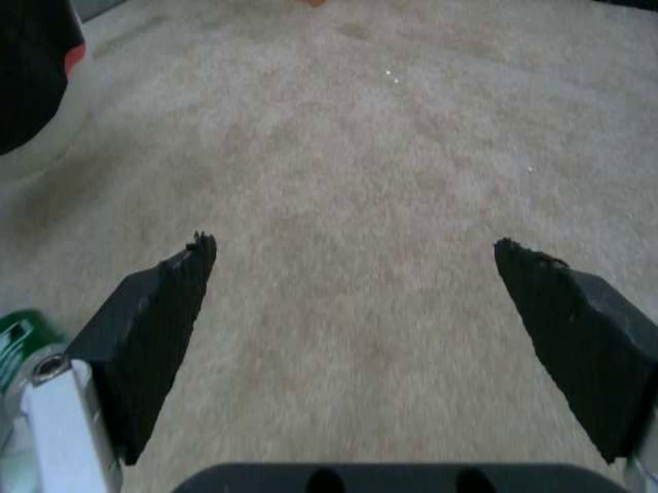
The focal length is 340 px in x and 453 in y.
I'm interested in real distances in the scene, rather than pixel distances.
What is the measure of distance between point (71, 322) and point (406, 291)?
1.111 feet

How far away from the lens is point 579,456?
0.26 m

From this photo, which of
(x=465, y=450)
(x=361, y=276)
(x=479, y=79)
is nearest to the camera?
(x=465, y=450)

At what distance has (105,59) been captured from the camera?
0.65 metres

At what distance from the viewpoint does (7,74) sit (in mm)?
261

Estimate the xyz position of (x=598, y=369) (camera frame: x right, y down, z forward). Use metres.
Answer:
(0.066, 0.022, 0.082)

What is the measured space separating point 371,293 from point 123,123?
0.45 m

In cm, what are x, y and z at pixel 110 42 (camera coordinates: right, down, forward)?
(-46.2, -32.6, 69.7)

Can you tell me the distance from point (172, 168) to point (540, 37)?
0.73 metres

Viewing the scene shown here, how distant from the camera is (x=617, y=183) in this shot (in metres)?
0.44

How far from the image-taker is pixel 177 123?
0.52 m

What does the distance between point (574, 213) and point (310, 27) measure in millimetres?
576

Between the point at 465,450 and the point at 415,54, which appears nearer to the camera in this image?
the point at 465,450

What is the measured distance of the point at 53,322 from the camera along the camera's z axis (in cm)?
33.1

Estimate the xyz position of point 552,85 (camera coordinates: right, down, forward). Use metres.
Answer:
(0.388, -0.213, 0.579)

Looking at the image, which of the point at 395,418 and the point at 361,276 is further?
the point at 361,276

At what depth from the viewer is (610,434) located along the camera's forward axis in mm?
80

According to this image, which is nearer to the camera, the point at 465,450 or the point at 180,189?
the point at 465,450

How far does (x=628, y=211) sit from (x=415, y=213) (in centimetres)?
26.2

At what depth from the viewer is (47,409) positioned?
0.198ft

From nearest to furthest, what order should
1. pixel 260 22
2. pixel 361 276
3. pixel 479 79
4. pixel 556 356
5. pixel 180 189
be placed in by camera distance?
pixel 556 356
pixel 361 276
pixel 180 189
pixel 479 79
pixel 260 22

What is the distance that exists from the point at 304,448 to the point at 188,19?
2.539 ft

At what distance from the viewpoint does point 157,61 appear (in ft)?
2.11
